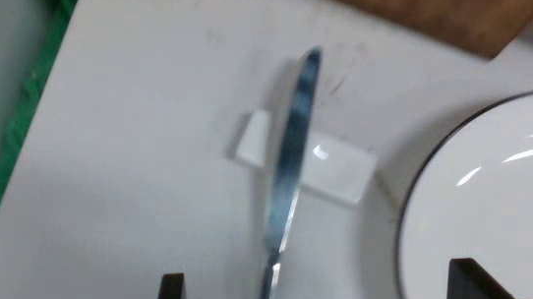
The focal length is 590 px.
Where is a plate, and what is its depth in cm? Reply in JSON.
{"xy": [474, 225], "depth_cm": 32.0}
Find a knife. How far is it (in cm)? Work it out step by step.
Position in the image: (287, 175)
Opposite edges: (266, 206), (293, 211)
Size in the image = √((293 - 266)² + (211 - 206)²) = 27 px
Physical size ≈ 1.6 cm
Distance = focal length × physical size / size in the image = 590 × 1.6 / 27 = 35.0 cm
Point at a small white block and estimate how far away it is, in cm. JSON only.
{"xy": [342, 171], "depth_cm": 32.2}
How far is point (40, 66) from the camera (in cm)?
62.8
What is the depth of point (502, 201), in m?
0.32
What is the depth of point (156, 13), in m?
0.36
